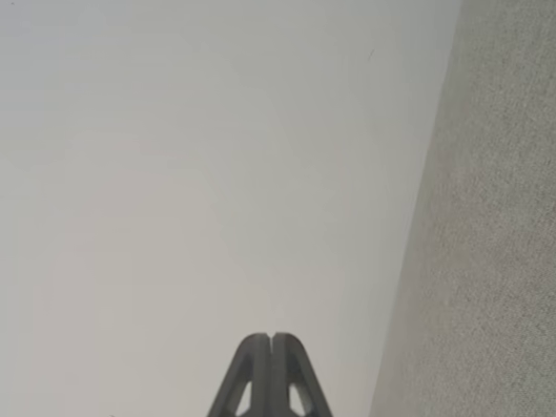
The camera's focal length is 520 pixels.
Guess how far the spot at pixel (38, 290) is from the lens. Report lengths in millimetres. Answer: 550
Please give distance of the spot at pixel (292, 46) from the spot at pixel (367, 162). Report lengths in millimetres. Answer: 140
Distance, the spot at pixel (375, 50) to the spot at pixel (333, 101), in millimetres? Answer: 61
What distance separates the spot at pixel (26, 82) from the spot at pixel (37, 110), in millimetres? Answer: 26
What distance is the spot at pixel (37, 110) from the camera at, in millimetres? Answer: 487
